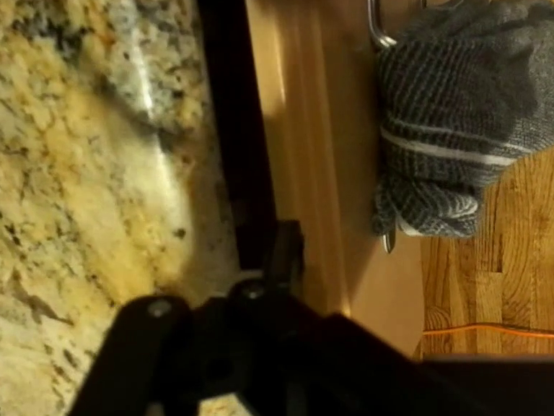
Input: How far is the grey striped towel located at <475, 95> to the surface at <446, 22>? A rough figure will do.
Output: 6 cm
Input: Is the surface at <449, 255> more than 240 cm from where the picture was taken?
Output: No
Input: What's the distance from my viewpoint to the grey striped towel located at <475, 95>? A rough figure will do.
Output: 24 cm
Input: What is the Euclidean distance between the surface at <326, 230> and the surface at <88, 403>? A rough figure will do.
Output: 14 cm
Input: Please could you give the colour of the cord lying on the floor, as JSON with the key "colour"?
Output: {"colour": "orange"}
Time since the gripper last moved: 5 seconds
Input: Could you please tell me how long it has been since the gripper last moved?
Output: It has been 5 seconds since the gripper last moved.
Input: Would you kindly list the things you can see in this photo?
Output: I can see a speckled stone countertop, a drawer or cabinet front with a metal handle, a striped towel, a wooden floor, an orange cord and a black gripper.
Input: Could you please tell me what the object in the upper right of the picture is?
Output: It is a towel hanging from a metal handle.
